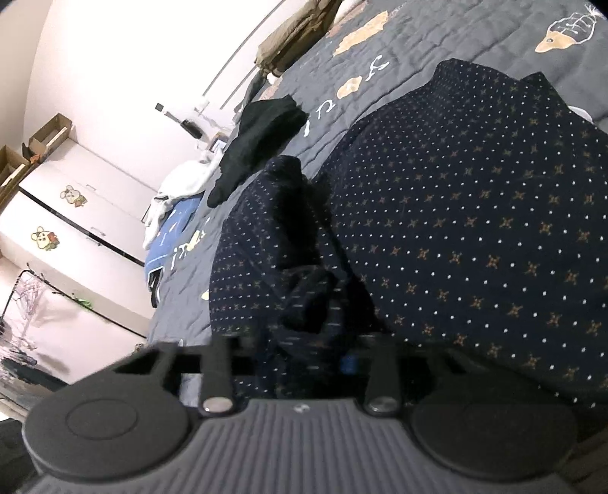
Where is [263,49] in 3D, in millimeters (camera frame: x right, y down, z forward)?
(-188, -1030, 1141)

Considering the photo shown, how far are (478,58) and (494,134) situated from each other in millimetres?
178

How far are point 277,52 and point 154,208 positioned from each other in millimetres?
968

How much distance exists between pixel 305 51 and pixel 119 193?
1.918 metres

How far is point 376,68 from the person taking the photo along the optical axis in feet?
1.224

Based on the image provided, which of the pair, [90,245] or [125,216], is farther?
[125,216]

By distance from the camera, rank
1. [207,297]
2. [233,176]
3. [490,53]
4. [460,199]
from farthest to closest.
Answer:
[233,176] > [207,297] > [490,53] > [460,199]

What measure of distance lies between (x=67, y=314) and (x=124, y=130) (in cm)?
159.4

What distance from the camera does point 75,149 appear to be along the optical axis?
1.852 m

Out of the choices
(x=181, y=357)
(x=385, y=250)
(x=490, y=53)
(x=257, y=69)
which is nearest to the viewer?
(x=181, y=357)

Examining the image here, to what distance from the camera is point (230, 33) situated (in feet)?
4.283

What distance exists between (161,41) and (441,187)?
2.091m

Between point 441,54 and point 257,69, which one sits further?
point 257,69

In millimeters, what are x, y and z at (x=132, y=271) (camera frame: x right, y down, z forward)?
(-1305, 134, 1905)

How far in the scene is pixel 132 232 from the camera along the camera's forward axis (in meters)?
2.019

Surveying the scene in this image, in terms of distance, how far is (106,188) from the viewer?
1.977 m

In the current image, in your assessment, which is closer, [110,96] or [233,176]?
[233,176]

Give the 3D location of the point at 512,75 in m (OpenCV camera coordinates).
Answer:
(0.183, -0.155, 0.154)

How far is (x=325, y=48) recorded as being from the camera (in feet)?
2.692

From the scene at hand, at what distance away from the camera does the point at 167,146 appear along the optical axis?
2.017 meters

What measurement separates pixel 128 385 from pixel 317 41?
1.442 meters

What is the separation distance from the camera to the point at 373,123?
0.232 meters

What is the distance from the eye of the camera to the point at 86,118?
1.709 metres
